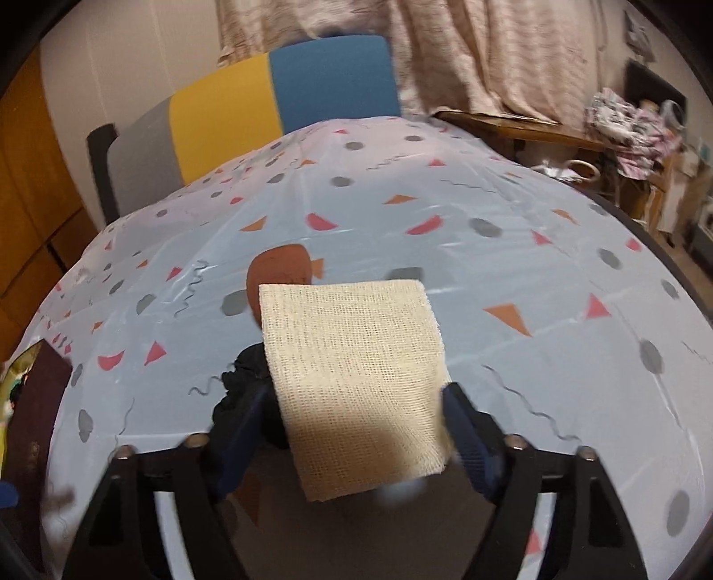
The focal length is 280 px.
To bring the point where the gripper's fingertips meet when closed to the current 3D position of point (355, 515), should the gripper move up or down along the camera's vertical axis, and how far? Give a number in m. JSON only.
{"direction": "down", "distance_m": 0.058}

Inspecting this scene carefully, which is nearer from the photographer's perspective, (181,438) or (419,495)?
(419,495)

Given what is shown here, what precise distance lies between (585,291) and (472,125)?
0.705m

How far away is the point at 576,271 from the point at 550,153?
0.770 meters

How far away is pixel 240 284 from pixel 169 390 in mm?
115

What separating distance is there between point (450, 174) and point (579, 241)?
184 millimetres

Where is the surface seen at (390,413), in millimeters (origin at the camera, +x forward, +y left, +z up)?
(113, -16, -44)

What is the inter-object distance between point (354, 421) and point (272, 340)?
5.0cm

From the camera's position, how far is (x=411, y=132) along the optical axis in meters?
0.416

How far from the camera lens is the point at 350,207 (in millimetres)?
292

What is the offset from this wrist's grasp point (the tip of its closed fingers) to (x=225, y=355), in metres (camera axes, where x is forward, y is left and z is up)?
(0.055, 0.096, 0.004)

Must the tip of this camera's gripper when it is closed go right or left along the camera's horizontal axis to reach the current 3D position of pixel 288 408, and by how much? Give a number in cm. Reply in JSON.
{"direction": "left", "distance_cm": 2.8}

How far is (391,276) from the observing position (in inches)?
8.22

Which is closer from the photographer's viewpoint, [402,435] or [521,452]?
[521,452]

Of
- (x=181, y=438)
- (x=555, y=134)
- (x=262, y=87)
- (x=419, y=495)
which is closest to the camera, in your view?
(x=419, y=495)

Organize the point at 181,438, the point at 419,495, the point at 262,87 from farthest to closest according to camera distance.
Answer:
the point at 262,87, the point at 181,438, the point at 419,495

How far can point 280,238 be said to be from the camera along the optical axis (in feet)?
0.890

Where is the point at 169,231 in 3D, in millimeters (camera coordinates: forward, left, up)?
(434, 363, 156)

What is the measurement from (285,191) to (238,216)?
0.224 feet

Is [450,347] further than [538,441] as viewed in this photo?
Yes

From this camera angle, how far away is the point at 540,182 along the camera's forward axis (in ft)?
0.997

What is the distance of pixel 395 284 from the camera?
0.149m

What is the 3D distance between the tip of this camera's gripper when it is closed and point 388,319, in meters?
0.037

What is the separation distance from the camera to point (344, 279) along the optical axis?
21.7cm

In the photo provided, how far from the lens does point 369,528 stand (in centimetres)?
9.6

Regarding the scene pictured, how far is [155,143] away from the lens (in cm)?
64.5

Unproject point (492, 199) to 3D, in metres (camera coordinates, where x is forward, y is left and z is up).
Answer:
(0.267, -0.159, 0.129)
